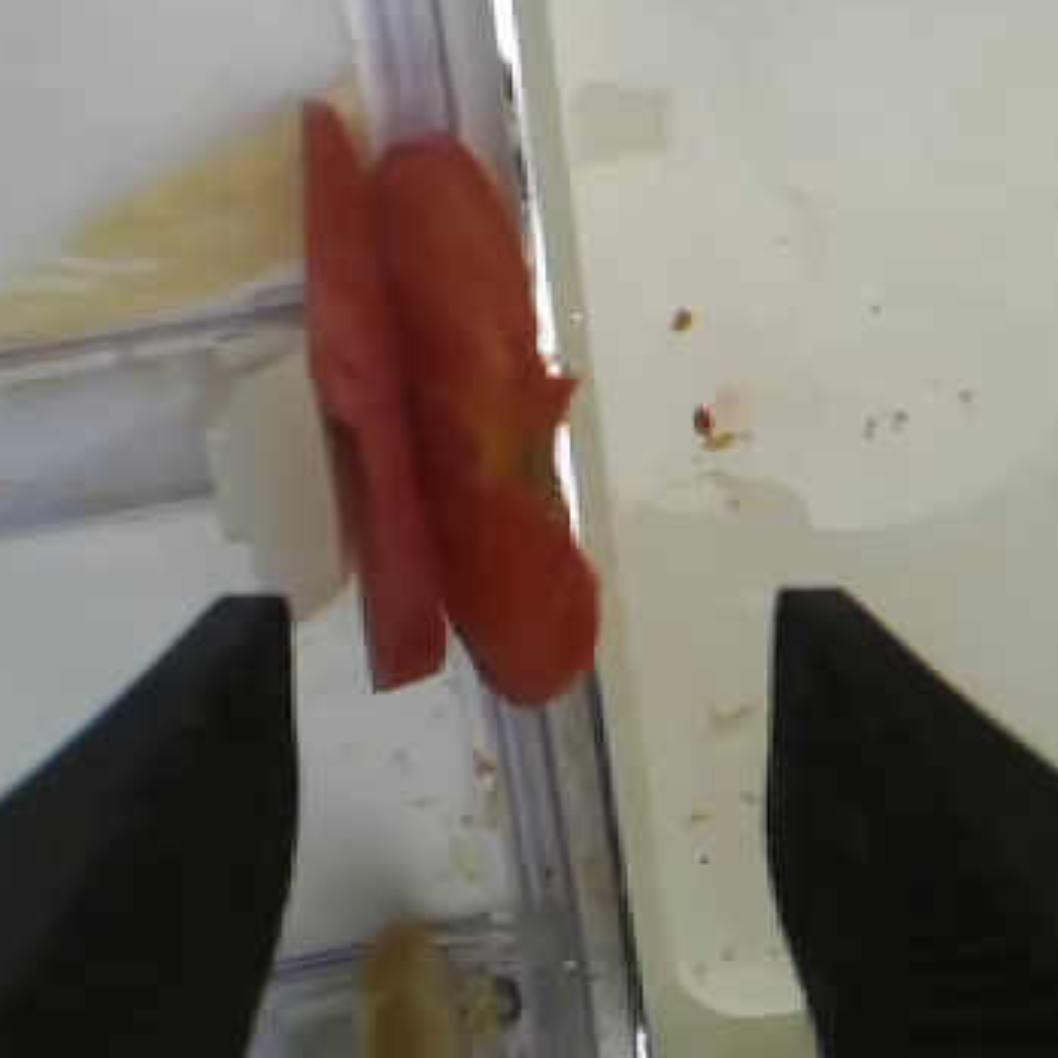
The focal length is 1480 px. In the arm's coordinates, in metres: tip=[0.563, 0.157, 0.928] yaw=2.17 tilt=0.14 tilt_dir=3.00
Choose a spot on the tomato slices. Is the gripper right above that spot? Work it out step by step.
Tomato slices: at (447, 422)
Going straight down, the gripper lands at: (459, 370)
Error right in the picture ~ -0.003 m
Error up in the picture ~ -0.009 m
Picture right, in the arm's axes = (cos(yaw), sin(yaw)) = (cos(2.17), sin(2.17)) = (-0.564, 0.826)
Picture up, in the arm's axes = (-sin(yaw), cos(yaw)) = (-0.826, -0.564)
Move = error right * picture right + error up * picture up = -0.003 * (-0.564, 0.826) + (-0.009) * (-0.826, -0.564) = (0.009, 0.003) m
Goal = tip + move = (0.563, 0.157) + (0.009, 0.003) = (0.572, 0.160) m
Length of the move = sqrt(0.009**2 + 0.003**2) = 0.009 m
Lined up (within 0.02 m)? 0.009 < 0.02, so yes
